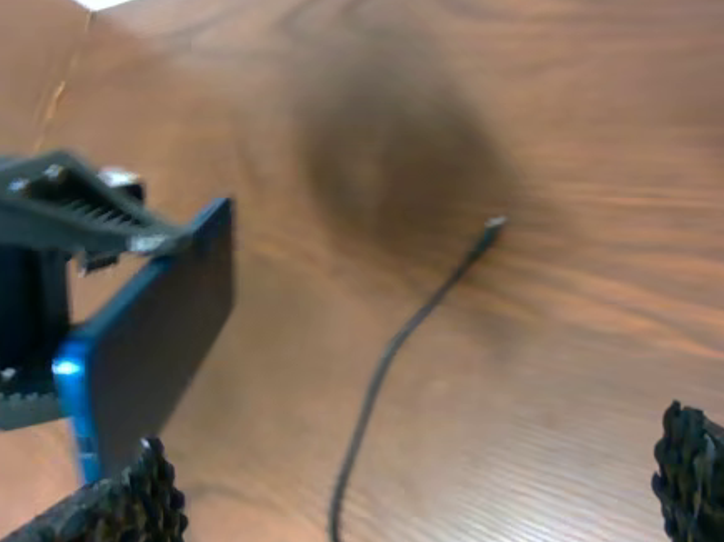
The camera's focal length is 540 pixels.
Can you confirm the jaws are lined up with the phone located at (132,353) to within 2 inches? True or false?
false

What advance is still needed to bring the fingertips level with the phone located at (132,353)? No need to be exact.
About 4 inches along the axis.

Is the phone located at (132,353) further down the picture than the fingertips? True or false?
False.

